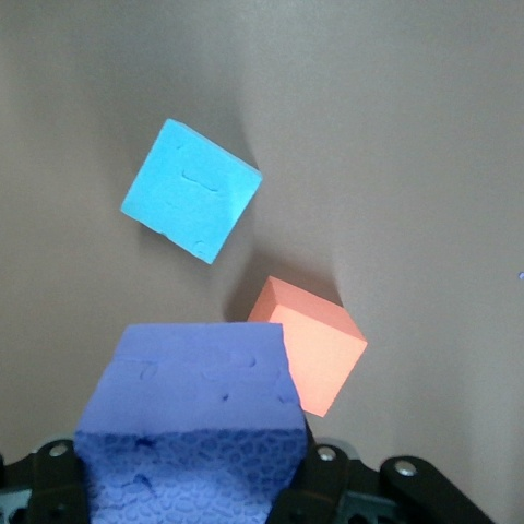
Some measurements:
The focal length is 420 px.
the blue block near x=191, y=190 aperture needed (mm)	60
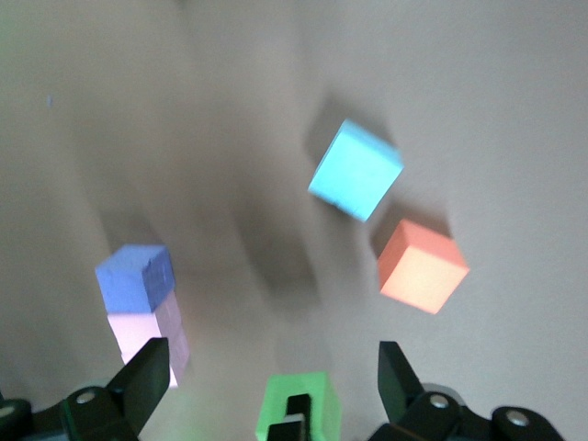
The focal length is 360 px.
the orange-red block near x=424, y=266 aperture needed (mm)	80
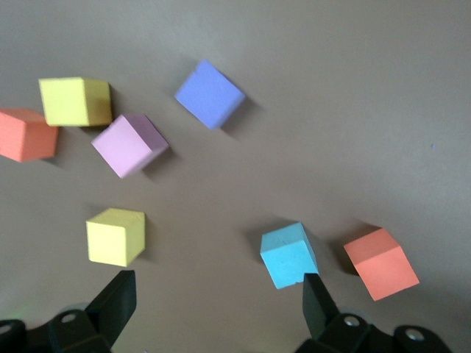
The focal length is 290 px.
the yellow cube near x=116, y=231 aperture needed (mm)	82
